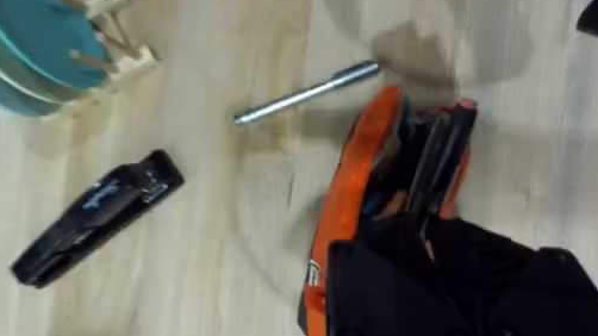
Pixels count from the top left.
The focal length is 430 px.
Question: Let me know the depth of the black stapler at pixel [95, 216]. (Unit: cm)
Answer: 37 cm

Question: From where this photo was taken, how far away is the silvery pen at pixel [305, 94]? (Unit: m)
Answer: 0.40 m

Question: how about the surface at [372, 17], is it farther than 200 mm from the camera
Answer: yes

